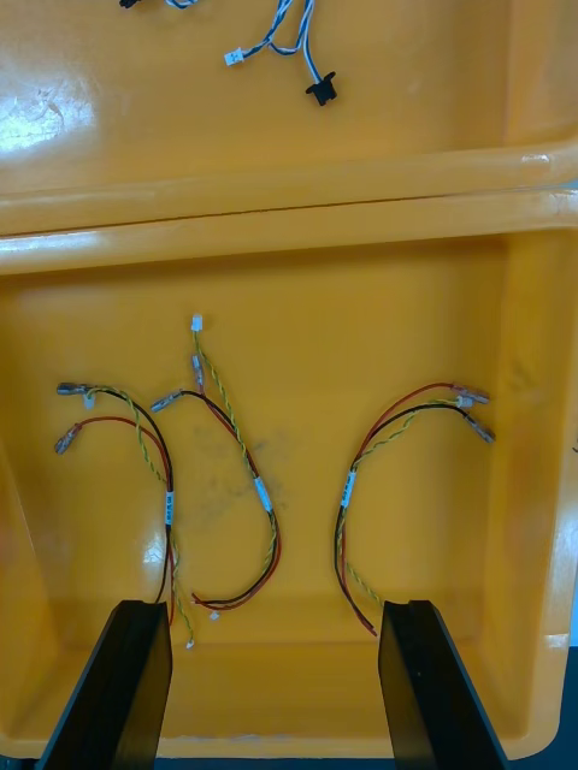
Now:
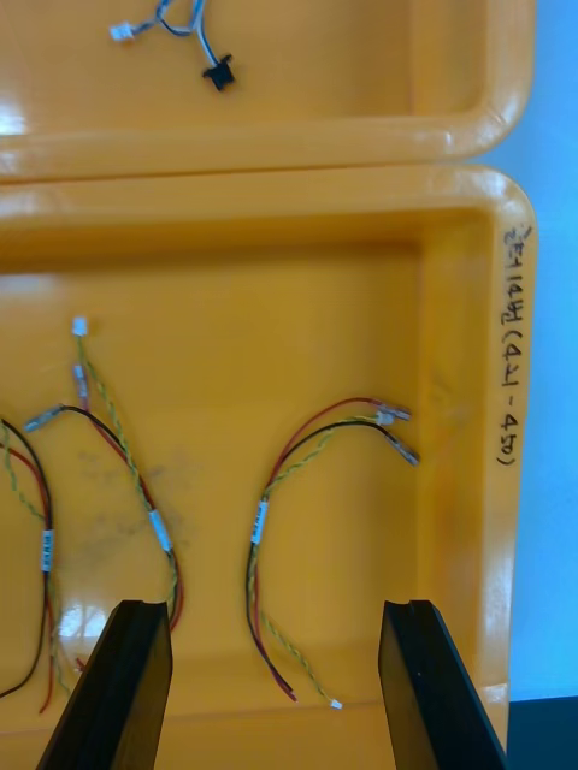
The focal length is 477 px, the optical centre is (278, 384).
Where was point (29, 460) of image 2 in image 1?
[154, 435]
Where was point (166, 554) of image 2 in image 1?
[268, 513]
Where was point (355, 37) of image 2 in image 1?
[453, 44]
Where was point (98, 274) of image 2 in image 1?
[211, 277]
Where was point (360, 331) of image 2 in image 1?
[445, 324]
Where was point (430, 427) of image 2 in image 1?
[507, 411]
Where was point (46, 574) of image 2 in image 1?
[168, 527]
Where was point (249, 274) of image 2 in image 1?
[345, 274]
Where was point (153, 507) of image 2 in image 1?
[257, 474]
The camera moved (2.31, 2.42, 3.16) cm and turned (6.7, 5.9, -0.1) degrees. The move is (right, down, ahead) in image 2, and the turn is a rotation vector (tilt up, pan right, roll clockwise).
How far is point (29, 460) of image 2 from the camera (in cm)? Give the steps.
In image 1: (154, 435)
Lens distortion: small
With the camera's turn undone = (154, 435) rotated by (-6.7, -5.9, 0.1) degrees = (97, 495)
Disparity in x = 97 - 29 = 68 px
Pixels from centre = 97 - 278 = -181 px
Depth = (focal length * move right - pixels from centre * move ahead) / disparity = (477 * 2.31 - (-181) * 3.16) / 68 = (1101.87 - (-571.96)) / 68 = 1673.83 / 68 = 24.6 cm
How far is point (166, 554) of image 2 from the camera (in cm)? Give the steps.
In image 1: (268, 513)
Lens distortion: small
With the camera's turn undone = (268, 513) rotated by (-6.7, -5.9, 0.1) degrees = (217, 576)
Disparity in x = 217 - 166 = 51 px
Pixels from centre = 217 - 278 = -61 px
Depth = (focal length * move right - pixels from centre * move ahead) / disparity = (477 * 2.31 - (-61) * 3.16) / 51 = (1101.87 - (-192.76)) / 51 = 1294.63 / 51 = 25.4 cm
